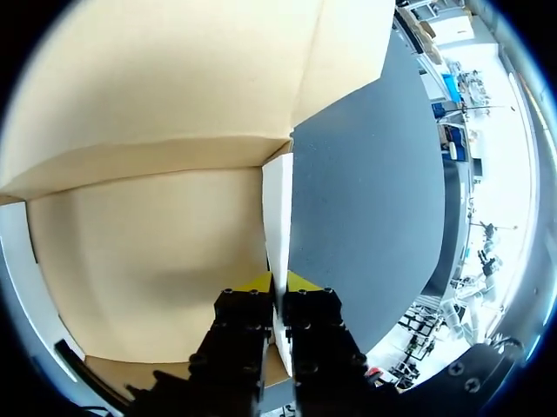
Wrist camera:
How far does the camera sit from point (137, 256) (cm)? 8.3 cm
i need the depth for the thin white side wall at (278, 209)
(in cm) 9.7 cm
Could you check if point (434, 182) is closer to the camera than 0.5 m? Yes
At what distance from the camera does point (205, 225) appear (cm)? 10.3 cm
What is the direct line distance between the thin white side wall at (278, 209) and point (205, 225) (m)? 0.045 m
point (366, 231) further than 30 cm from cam No
